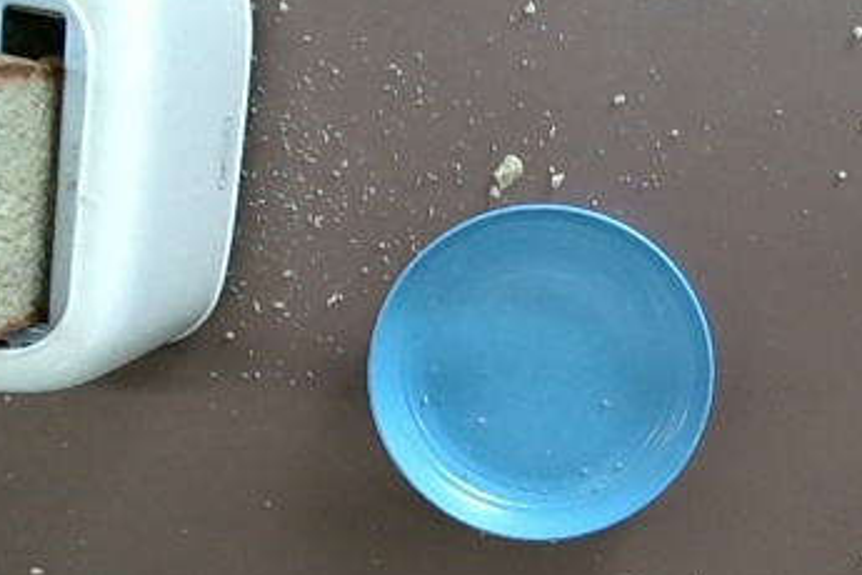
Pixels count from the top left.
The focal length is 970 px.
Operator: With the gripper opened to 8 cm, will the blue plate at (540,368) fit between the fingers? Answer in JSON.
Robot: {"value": false}
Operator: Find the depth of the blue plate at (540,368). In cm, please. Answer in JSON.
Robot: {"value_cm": 57.4}
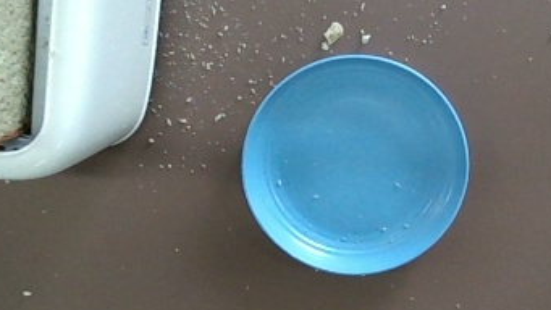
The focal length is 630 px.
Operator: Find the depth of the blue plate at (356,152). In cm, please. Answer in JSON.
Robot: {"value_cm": 56.3}
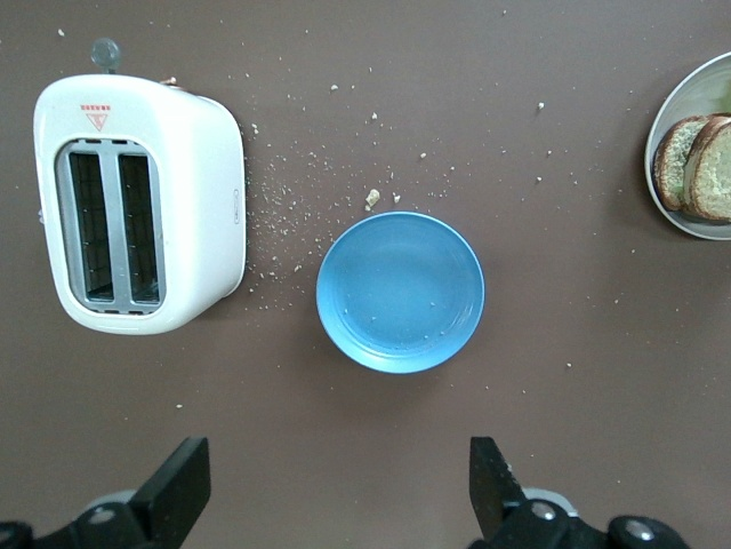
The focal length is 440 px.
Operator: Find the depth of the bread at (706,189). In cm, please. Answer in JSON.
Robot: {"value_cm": 45.1}
